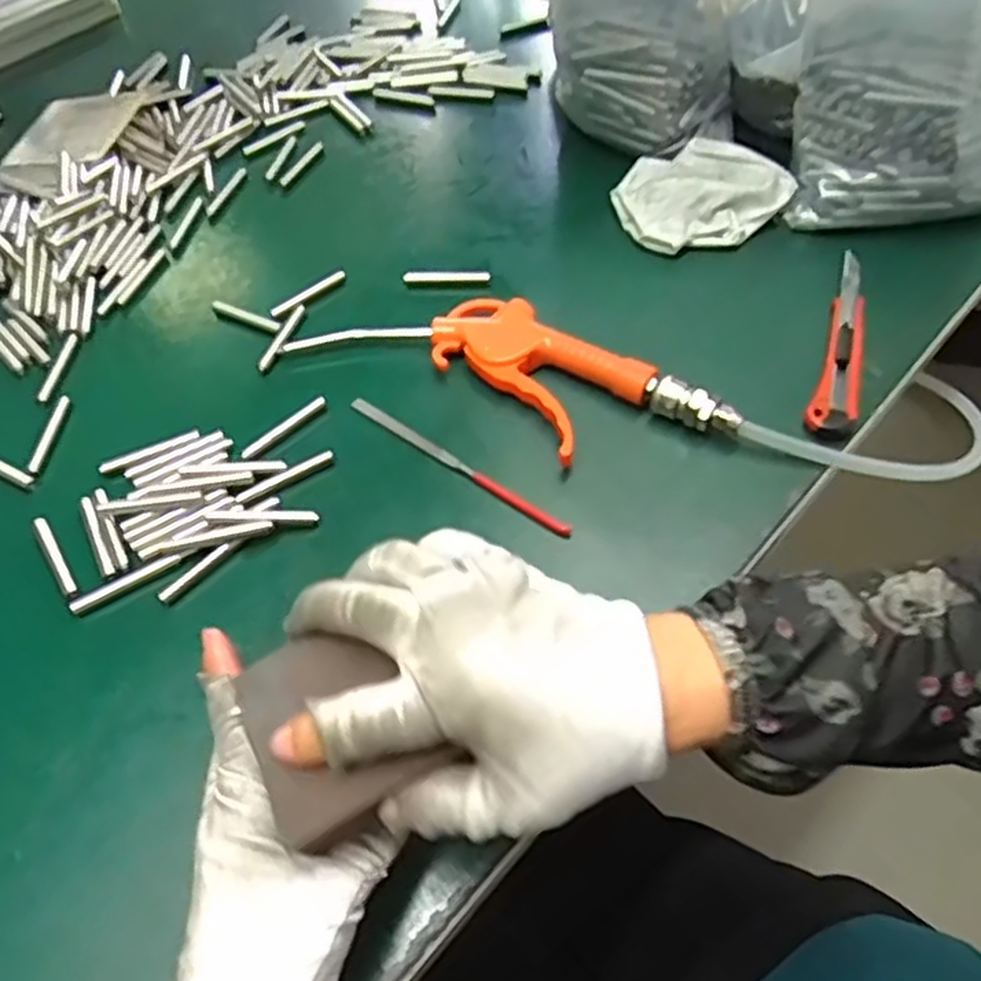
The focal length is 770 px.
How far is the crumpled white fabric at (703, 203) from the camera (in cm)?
53.8
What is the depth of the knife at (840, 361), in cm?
45.9
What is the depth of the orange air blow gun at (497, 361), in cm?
46.0
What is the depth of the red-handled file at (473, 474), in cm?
43.7
